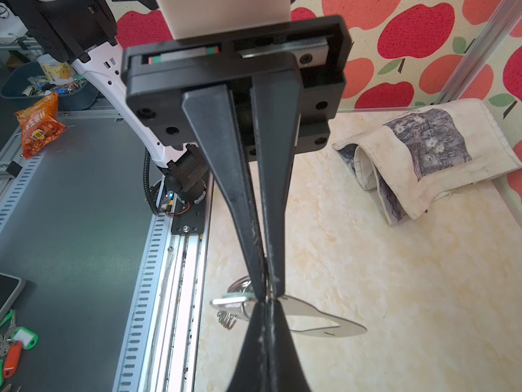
What's the biggest dimension of the cloth seen at column 442, row 147?

0.35 meters

Straight-line distance, the orange snack bag seen at column 40, row 128 to the cloth seen at column 442, row 147?

1.02 meters

